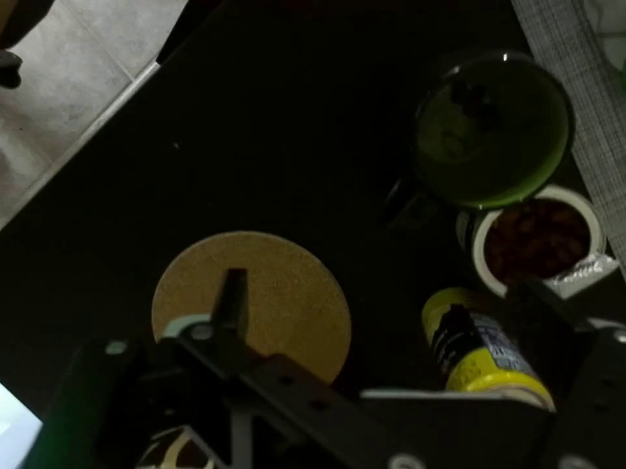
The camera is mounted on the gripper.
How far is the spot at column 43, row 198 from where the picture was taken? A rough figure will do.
41cm
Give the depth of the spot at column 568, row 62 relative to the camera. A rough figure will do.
36cm
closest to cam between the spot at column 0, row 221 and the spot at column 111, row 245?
the spot at column 111, row 245
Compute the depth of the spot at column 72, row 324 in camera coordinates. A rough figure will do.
45cm
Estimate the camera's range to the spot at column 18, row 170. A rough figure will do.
117cm
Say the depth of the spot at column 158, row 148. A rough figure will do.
39cm
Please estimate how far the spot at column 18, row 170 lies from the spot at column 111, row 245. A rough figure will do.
95cm
